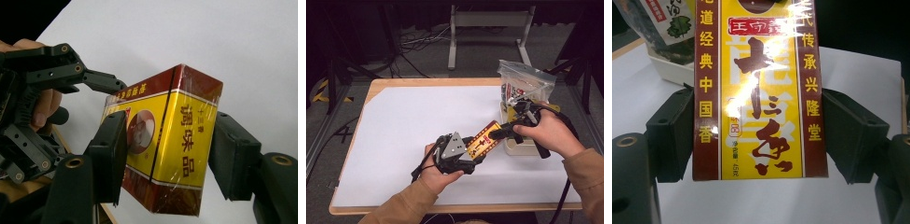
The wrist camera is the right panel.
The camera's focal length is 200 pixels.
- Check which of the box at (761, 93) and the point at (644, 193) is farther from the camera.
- The box at (761, 93)
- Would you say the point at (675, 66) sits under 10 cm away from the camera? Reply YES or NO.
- NO
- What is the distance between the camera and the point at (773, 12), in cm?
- 9.3 cm
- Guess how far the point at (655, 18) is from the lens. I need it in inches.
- 10.2 in
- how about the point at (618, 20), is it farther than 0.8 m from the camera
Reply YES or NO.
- YES
